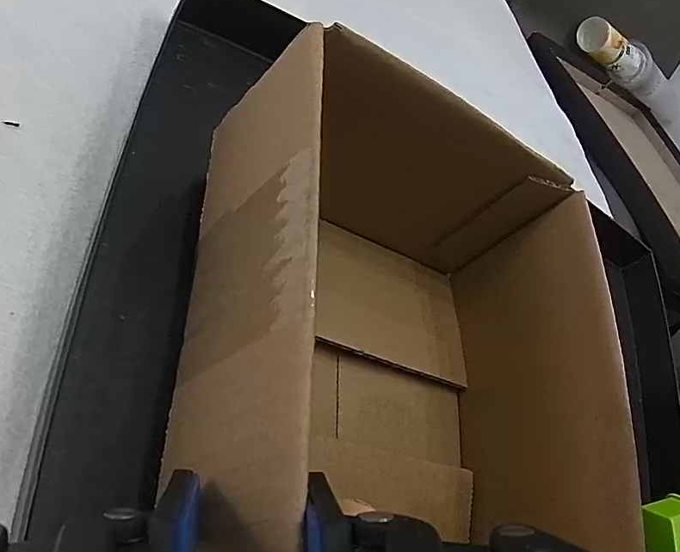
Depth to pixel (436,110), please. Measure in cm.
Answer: That's 25.5 centimetres.
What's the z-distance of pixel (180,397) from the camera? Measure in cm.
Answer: Somewhere near 18.7 centimetres.
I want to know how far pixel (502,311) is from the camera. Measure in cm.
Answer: 30.5 centimetres from the camera.
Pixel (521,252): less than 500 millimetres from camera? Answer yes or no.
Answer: Yes
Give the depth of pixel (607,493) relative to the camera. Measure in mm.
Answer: 223 millimetres or so.
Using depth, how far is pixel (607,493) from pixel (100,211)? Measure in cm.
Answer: Looks like 22.5 centimetres.
